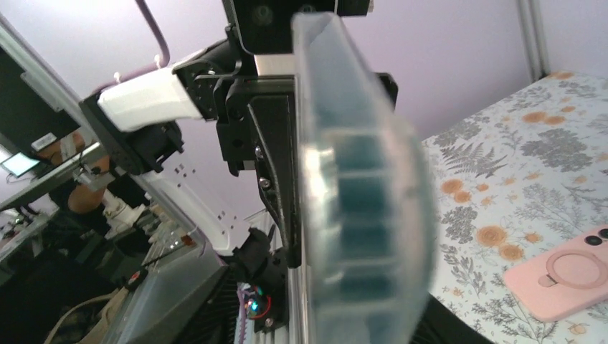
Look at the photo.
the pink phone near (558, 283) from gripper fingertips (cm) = 42.5
